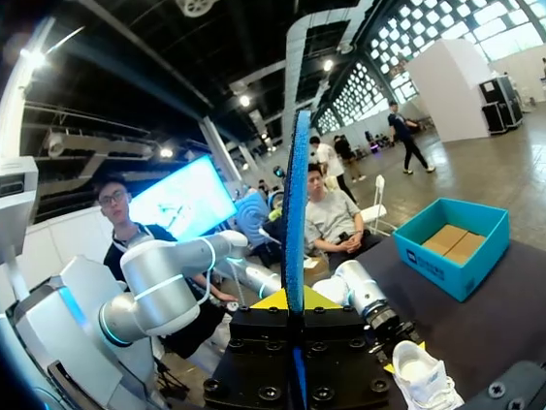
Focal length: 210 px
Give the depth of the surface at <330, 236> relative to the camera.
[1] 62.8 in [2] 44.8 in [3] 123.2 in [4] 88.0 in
1

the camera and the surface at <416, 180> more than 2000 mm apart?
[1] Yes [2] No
1

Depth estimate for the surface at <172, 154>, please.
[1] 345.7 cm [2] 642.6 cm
2

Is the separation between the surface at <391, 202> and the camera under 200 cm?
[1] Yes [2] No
2

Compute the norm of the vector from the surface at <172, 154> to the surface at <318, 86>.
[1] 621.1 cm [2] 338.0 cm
1

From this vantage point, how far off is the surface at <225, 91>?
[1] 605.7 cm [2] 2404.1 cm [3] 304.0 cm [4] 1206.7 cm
1

